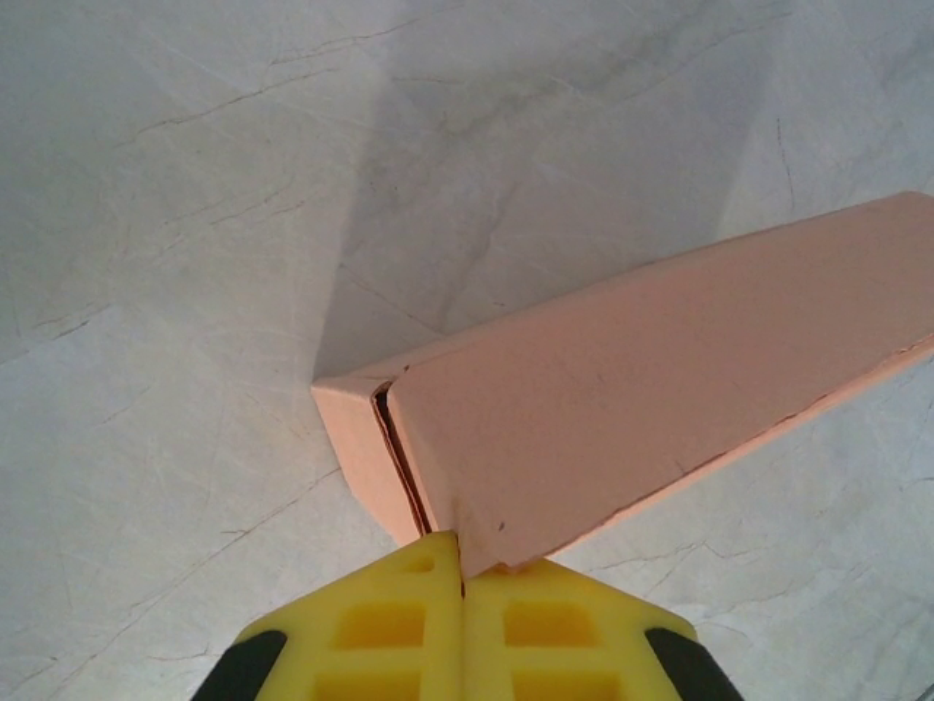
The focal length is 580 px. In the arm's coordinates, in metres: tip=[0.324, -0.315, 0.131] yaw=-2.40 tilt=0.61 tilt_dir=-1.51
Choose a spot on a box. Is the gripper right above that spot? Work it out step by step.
Box: at (642, 395)
Going straight down, the gripper lands at: (339, 469)
Offset right in the picture ≈ 0.031 m
Offset up in the picture ≈ 0.028 m
Picture right, in the arm's axes = (cos(yaw), sin(yaw)) = (cos(-2.40), sin(-2.40)) = (-0.737, -0.675)
Picture up, in the arm's axes = (-sin(yaw), cos(yaw)) = (0.675, -0.737)
Move = offset right × picture right + offset up × picture up = 0.031 × (-0.737, -0.675) + 0.028 × (0.675, -0.737) = (-0.004, -0.042) m
Target = tip + move = (0.324, -0.315) + (-0.004, -0.042) = (0.320, -0.357) m
Length of the move = √((-0.004)² + (-0.042)²) = 0.042 m
Lined up (within 0.02 m)? 0.042 ≥ 0.02, so no
